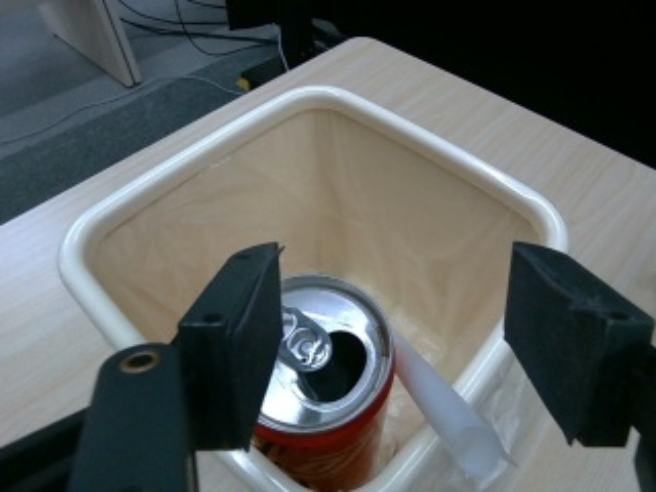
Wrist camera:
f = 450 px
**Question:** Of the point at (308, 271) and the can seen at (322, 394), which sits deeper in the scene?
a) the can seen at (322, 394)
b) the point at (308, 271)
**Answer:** b

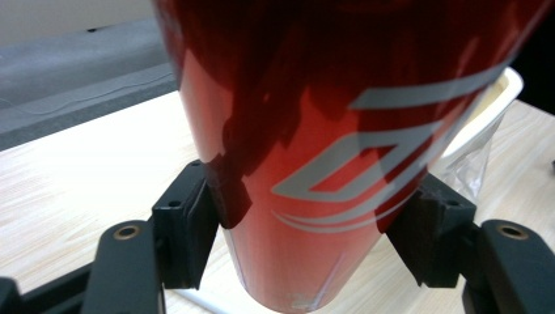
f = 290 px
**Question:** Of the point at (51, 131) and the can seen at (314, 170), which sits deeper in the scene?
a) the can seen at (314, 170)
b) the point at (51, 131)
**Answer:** b

